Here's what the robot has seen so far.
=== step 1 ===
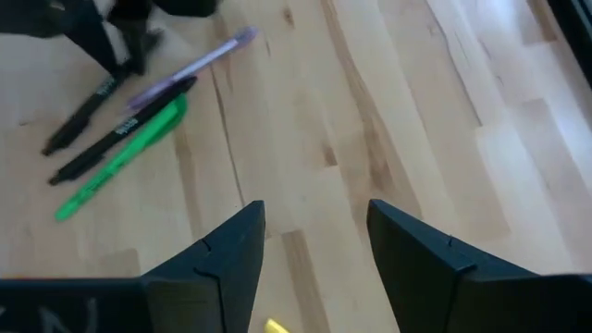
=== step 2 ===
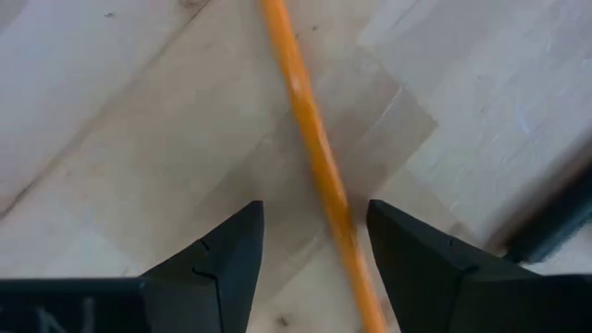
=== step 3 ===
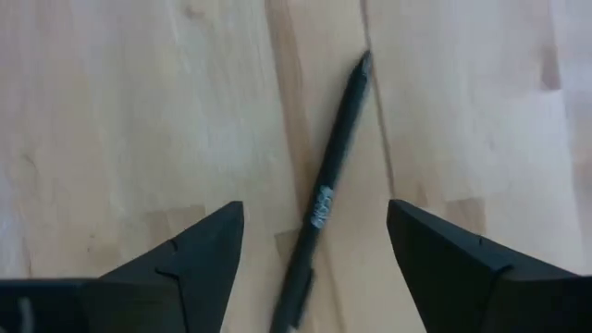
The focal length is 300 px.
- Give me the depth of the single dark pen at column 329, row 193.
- Roughly 13.6 centimeters.
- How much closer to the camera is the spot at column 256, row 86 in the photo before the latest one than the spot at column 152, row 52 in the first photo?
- 16.7 centimeters.
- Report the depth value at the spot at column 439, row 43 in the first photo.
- Roughly 29.6 centimeters.
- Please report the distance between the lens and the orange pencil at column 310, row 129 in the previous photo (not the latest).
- Roughly 10.3 centimeters.
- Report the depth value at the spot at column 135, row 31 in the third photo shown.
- Roughly 13.4 centimeters.
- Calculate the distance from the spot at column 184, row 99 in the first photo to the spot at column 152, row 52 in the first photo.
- Roughly 5.6 centimeters.
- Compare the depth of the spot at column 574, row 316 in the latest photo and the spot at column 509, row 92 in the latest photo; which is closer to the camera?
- The spot at column 574, row 316 in the latest photo.
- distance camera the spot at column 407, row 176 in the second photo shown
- Roughly 10.8 centimeters.
